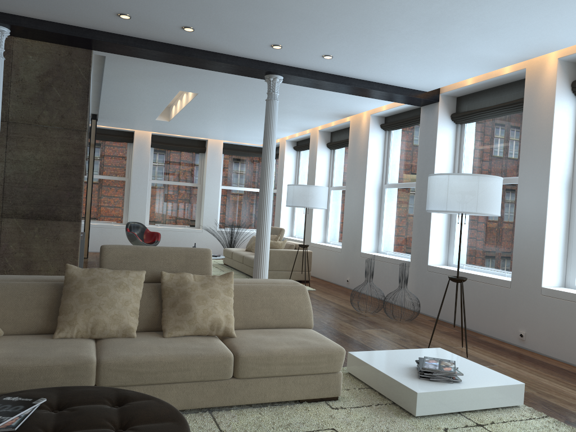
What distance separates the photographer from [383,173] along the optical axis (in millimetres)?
8525

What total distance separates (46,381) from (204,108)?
6803 mm

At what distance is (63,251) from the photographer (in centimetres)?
547

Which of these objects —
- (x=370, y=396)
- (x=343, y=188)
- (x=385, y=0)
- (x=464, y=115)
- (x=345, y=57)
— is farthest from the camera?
(x=343, y=188)

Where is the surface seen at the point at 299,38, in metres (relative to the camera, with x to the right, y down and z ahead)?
(0.12, -1.77, 4.98)

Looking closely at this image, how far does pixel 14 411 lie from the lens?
1.98 metres

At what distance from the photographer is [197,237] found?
12.8m

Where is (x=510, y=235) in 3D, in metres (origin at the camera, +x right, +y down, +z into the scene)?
(2.63, 0.23, 5.91)

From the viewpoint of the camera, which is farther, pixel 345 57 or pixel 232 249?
pixel 232 249

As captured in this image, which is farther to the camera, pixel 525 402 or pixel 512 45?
pixel 512 45

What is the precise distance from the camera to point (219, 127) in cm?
1086

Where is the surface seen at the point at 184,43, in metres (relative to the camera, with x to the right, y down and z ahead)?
(-1.12, -1.86, 5.38)

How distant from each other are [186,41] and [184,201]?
801 cm

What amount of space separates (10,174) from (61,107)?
88 cm

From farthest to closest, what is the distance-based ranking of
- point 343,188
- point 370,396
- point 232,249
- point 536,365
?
1. point 232,249
2. point 343,188
3. point 536,365
4. point 370,396

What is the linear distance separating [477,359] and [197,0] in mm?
4096

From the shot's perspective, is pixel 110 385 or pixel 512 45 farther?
pixel 512 45

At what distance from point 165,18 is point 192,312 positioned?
2900 millimetres

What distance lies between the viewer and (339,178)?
10.1 meters

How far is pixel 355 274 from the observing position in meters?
8.54

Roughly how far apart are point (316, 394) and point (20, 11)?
441cm

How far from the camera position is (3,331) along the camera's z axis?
3033 millimetres

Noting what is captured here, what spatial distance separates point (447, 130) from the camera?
6.82m
